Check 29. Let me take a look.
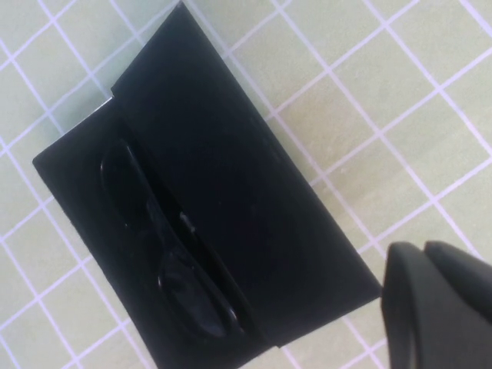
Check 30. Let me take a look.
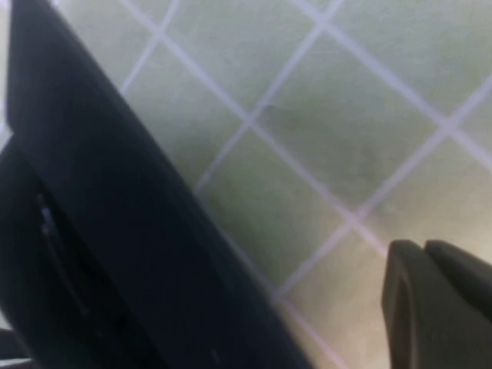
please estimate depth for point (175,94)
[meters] 0.175
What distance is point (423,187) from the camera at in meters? 0.141
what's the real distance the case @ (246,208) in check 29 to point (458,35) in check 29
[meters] 0.155
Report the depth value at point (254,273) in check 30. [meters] 0.172
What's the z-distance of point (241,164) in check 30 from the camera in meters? 0.168
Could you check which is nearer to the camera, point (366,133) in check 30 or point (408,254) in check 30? point (408,254) in check 30
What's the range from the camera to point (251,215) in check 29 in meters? 0.238
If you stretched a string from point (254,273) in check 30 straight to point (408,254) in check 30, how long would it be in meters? 0.075
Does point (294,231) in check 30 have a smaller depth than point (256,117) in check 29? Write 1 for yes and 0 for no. 1
